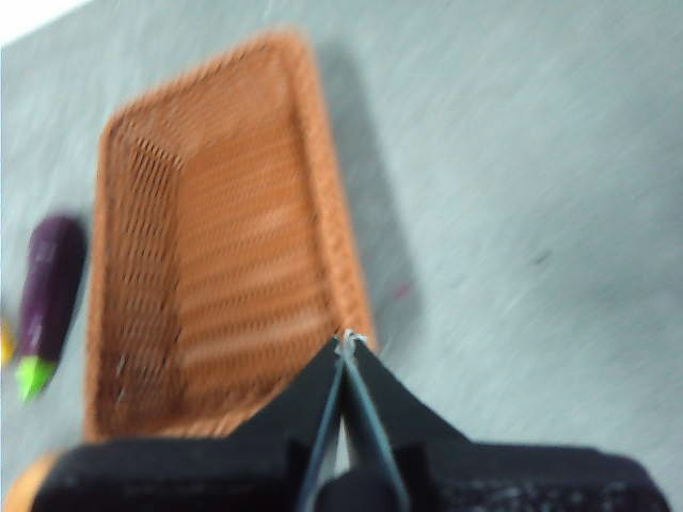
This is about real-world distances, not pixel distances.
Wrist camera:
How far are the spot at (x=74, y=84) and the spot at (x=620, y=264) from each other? 602 millimeters
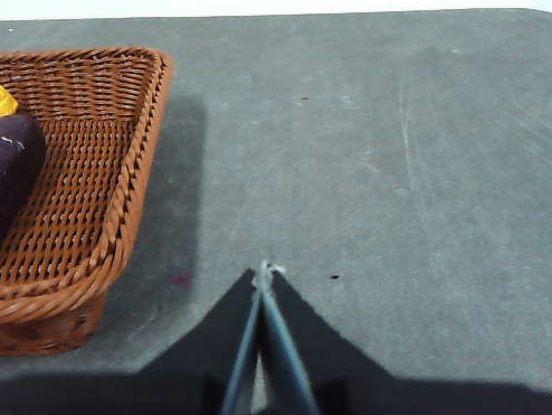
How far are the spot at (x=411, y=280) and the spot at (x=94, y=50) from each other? 308 millimeters
